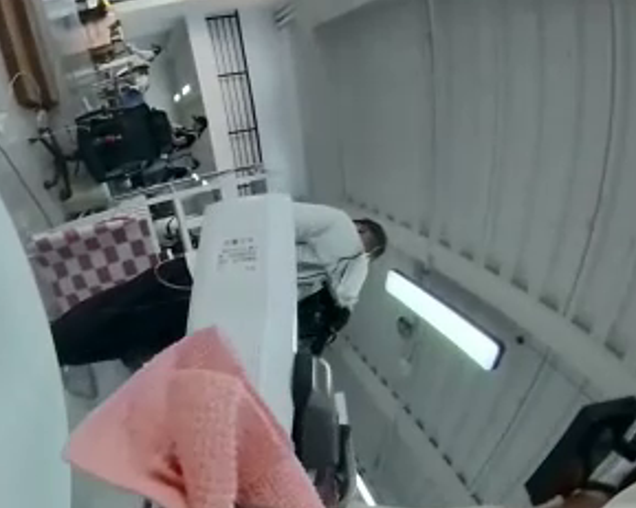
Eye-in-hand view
> camera distance: the pink cloth near [203, 445] less than point [346, 51]?
yes
> How do point [353, 130] and point [445, 385] compare, which is closer to the camera?
point [445, 385]
> For point [496, 322] and point [425, 379], whose distance to the camera is larger?
point [425, 379]
> How far apart are the pink cloth near [203, 445] and point [346, 51] in real space, point to point?
12.7 feet
> Is the camera closer to point [337, 126] than to point [452, 410]?
no
> How much distance lies between point [337, 126] and point [445, 385], point to point?
9.4 feet
